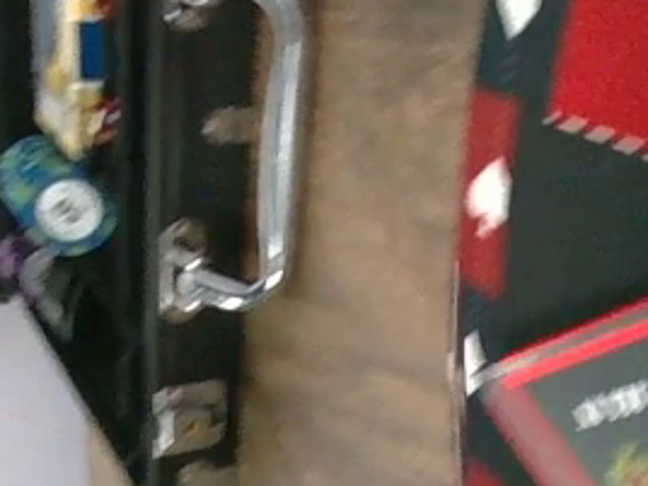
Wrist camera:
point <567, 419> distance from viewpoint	7.1 in
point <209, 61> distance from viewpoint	11.9 in
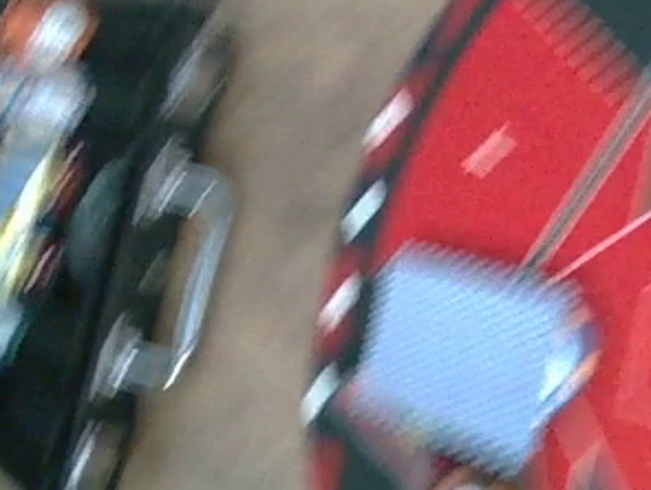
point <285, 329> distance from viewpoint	16.2 in
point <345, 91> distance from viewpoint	16.0 in
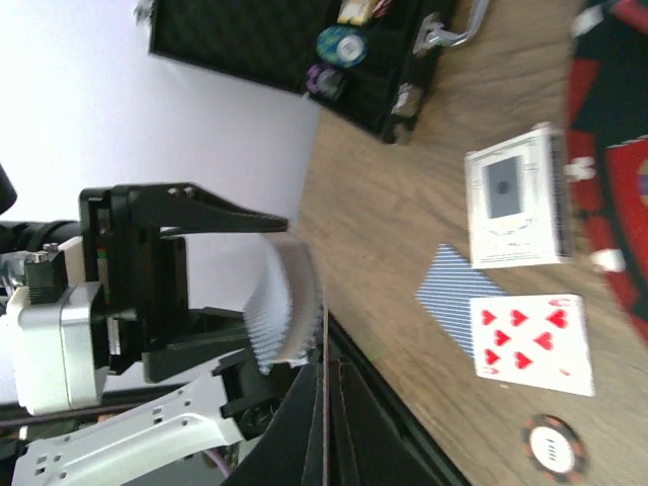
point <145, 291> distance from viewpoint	8.2 in
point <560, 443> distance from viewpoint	9.9 in
